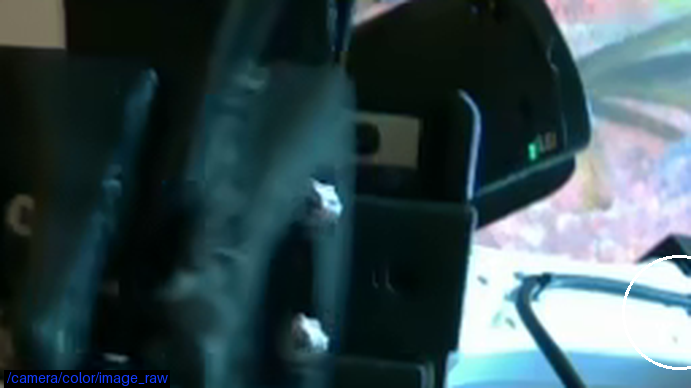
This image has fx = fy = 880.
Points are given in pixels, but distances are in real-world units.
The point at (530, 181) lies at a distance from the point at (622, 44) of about 89 centimetres.
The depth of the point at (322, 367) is 14 centimetres.
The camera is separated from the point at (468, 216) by 17 centimetres.
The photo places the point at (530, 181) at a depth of 25 centimetres.
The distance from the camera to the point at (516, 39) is 23 centimetres.
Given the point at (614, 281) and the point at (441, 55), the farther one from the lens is the point at (614, 281).
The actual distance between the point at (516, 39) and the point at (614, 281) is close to 20 centimetres.
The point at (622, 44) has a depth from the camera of 109 centimetres.
